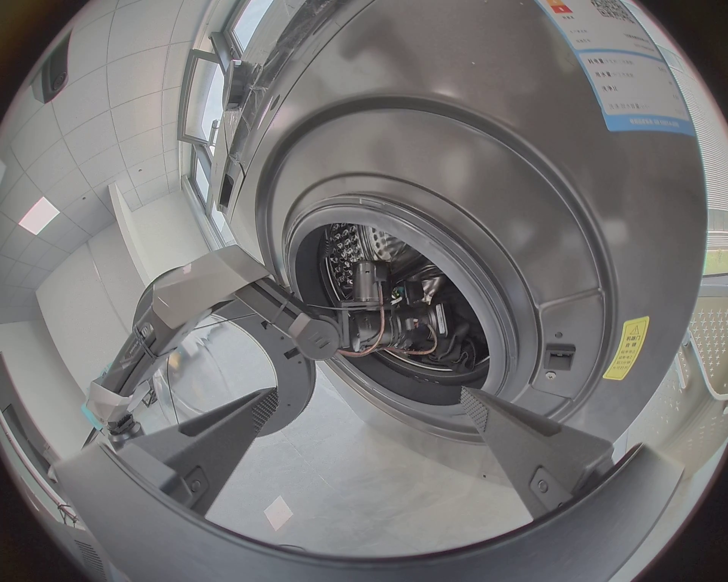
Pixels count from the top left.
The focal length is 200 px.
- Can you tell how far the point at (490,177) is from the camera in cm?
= 8.0
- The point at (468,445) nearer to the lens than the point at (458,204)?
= No
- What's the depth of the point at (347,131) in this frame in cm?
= 11.1
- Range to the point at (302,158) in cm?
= 15.0
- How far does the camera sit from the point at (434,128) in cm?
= 8.1
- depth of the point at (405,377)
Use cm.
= 33.7
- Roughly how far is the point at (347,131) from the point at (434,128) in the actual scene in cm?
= 6.1
